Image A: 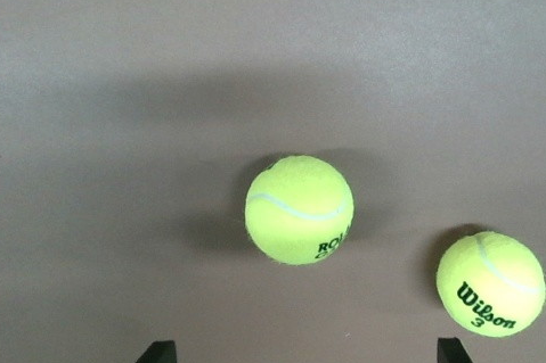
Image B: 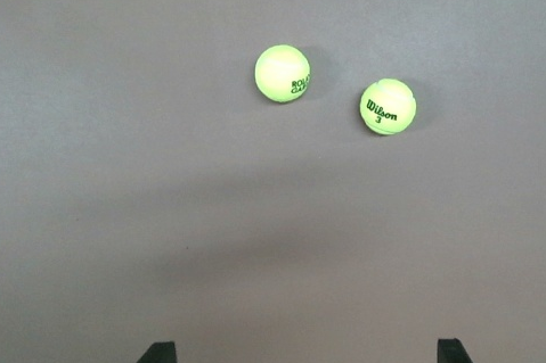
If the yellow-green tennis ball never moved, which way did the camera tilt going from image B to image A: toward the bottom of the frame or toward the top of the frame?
Toward the top of the frame.
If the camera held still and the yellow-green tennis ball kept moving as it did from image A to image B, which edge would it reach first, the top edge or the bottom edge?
The top edge.
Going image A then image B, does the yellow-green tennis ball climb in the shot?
Yes.
